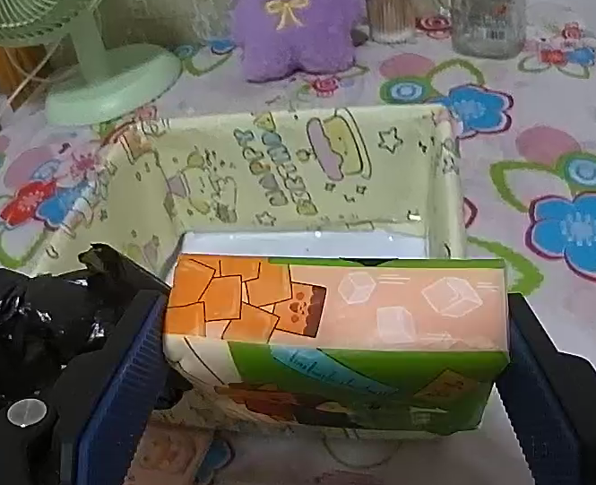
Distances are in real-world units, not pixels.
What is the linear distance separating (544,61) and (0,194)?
0.562 metres

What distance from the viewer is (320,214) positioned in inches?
13.53

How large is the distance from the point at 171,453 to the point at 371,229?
7.16 inches

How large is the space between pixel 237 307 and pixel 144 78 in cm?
51.9

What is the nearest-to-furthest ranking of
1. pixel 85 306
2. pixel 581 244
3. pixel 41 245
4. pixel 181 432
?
pixel 85 306 → pixel 181 432 → pixel 581 244 → pixel 41 245

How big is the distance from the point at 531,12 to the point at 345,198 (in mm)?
437

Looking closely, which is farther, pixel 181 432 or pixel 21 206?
pixel 21 206

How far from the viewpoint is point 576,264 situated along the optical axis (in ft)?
1.020

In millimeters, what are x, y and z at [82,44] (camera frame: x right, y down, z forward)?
(-246, -214, 558)

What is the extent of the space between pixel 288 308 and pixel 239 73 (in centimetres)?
51.4

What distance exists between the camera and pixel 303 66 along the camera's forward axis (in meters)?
0.547

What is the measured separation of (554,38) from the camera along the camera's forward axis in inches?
20.81

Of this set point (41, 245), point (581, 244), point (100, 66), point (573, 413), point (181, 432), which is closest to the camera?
point (573, 413)

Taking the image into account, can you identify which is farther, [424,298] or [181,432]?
[181,432]

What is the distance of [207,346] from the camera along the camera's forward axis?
0.110m

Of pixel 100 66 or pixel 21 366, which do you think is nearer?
pixel 21 366

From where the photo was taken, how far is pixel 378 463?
0.251 metres

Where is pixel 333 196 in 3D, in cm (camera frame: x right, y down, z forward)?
(2.2, -2.8, 33.3)

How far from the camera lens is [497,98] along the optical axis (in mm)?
462

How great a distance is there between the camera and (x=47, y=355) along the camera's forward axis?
12.2 centimetres

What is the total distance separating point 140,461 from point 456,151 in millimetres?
222

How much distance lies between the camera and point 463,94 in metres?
0.475

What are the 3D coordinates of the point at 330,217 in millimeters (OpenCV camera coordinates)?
(20, -16, 344)
